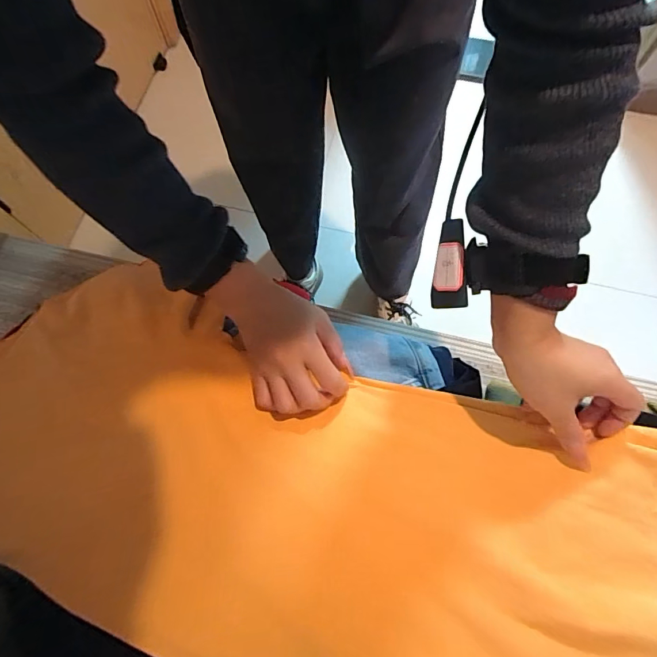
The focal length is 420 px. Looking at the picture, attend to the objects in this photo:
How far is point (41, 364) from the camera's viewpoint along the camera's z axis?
42.7 cm

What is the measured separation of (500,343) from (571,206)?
10.9 cm

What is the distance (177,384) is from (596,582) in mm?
375

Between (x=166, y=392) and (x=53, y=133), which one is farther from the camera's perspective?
(x=166, y=392)

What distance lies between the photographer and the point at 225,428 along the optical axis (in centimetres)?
37.0

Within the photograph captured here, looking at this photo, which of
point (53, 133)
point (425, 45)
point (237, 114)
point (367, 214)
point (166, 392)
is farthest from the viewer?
point (367, 214)

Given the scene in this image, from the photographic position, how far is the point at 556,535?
1.089ft

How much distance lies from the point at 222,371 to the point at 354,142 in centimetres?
39.9

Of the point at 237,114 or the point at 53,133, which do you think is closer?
the point at 53,133

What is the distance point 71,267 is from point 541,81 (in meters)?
0.572

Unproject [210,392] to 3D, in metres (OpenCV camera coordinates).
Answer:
(-0.108, 0.059, 0.391)

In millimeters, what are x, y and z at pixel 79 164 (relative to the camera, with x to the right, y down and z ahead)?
(-168, -111, 286)

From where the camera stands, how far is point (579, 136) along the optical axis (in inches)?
9.78

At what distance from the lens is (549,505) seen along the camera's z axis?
1.131 ft

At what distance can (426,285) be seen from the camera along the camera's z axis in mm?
945

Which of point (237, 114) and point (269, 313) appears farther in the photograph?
point (237, 114)

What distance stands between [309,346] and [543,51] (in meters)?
0.253

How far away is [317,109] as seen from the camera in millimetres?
639

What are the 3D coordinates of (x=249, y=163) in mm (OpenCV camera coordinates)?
(-132, -275, 709)

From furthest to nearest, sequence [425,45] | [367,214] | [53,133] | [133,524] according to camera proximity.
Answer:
[367,214], [425,45], [133,524], [53,133]

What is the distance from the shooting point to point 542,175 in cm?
27.0

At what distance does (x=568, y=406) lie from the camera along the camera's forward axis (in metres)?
0.322

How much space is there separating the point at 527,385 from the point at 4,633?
1.514 feet
